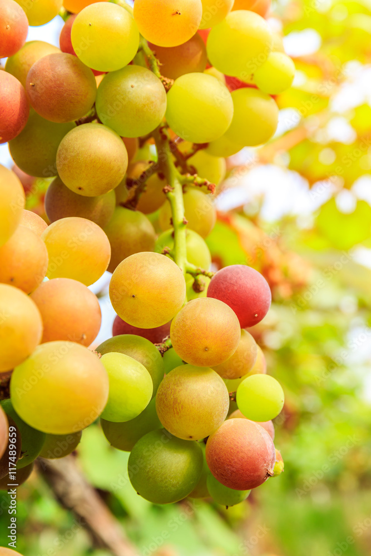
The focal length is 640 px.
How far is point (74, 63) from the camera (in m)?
0.182
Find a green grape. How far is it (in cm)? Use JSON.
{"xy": [60, 388], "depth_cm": 13.5}
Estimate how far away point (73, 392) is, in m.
0.135
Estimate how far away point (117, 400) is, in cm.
16.0
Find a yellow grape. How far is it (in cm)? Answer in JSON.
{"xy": [147, 289], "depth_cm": 16.4}
